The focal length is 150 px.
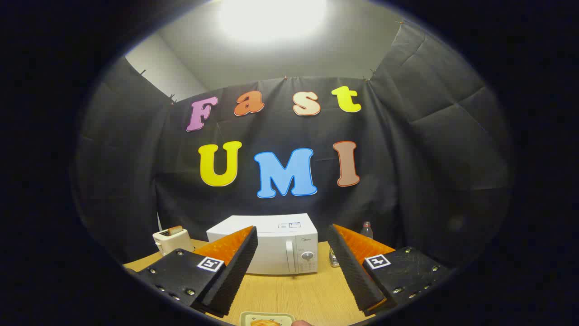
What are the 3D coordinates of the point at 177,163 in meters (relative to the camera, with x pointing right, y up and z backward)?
(-0.823, 0.043, -0.819)

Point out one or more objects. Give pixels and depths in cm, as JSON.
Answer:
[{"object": "microwave", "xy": [264, 244], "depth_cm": 42.1}]

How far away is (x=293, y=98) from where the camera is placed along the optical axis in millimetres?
894

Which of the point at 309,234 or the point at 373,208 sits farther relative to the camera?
the point at 373,208

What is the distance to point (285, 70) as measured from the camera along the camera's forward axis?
5.736 ft

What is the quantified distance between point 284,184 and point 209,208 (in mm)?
513

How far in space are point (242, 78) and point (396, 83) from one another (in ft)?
7.292

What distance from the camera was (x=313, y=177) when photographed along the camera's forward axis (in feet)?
2.691

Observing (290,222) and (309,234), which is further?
(290,222)

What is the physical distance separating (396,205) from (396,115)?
633 mm

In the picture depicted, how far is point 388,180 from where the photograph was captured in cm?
75.0

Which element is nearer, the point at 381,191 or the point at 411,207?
the point at 411,207

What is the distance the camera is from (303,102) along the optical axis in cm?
88.8

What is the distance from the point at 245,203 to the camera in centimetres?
81.2

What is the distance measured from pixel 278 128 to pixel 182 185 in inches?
30.78

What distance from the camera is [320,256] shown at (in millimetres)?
590

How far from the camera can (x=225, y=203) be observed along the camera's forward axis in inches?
31.75

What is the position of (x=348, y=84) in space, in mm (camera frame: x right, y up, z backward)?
(418, 734, -902)
